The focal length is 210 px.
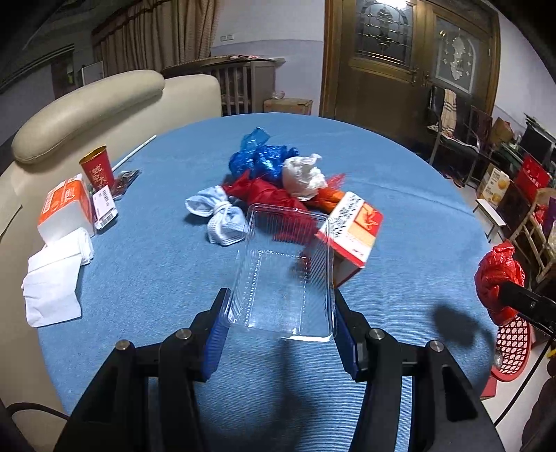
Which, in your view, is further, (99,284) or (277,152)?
(277,152)

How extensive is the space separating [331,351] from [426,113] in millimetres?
2856

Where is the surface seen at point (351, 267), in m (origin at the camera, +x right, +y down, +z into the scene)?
(0.061, 0.023, 0.167)

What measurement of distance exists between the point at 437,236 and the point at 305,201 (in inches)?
7.94

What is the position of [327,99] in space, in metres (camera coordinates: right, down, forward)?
(0.593, -1.644, 2.086)

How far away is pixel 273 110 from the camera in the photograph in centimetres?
193.6

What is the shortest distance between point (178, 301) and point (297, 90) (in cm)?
266.6

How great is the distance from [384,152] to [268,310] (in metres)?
0.475

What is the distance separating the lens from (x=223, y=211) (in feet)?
0.783

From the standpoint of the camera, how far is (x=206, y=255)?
225 millimetres

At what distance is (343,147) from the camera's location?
438 millimetres

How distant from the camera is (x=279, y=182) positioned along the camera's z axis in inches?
10.20

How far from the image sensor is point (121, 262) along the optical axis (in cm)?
21.5

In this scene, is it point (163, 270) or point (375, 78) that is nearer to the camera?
point (163, 270)

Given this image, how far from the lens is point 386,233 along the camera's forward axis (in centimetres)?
24.9

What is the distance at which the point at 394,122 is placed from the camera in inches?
79.80

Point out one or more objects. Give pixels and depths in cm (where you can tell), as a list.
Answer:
- red cup (97, 170)
- blue table (156, 264): 21.5 cm
- orange-and-white box (66, 209)
- red-and-white carton (354, 229): 18.1 cm
- clear plastic tray (283, 271)
- cream sofa (87, 108)

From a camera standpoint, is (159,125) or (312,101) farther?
(312,101)
